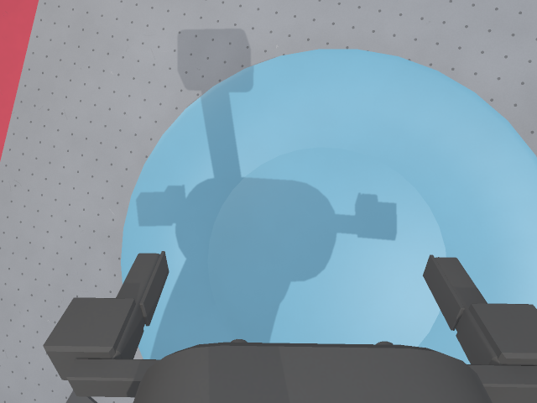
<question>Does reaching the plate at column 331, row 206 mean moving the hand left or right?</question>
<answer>Right.</answer>
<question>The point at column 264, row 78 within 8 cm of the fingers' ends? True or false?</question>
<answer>False.</answer>
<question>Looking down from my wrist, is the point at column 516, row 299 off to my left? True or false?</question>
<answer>False.</answer>
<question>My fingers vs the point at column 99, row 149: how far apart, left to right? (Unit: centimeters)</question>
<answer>Left by 13.4 cm.</answer>
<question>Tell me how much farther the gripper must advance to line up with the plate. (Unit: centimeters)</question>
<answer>7.8 cm.</answer>
